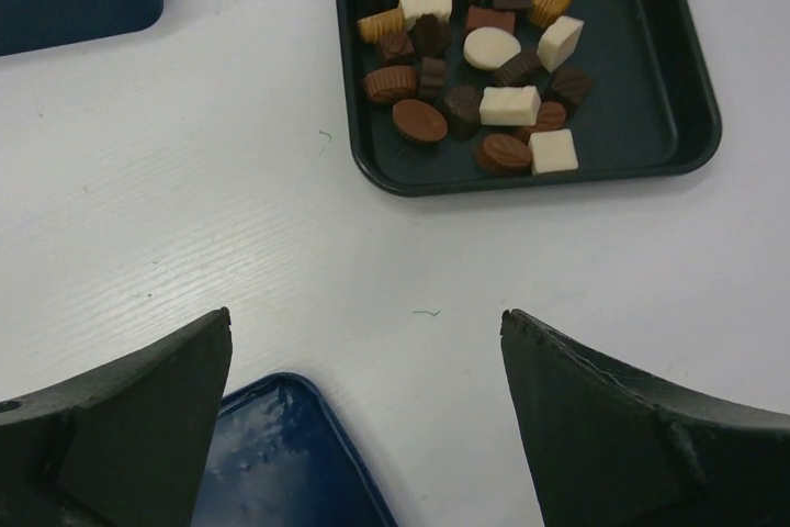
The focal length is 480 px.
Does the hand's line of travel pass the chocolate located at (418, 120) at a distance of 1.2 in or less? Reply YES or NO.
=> NO
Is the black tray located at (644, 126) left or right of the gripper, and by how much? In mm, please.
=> 192 mm to the right
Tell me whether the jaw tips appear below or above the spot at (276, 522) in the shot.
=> above
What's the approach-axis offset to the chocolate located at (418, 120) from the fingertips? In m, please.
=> about 0.182 m
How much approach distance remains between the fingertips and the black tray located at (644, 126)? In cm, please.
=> about 19.9 cm
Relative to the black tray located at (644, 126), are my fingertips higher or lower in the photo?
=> lower
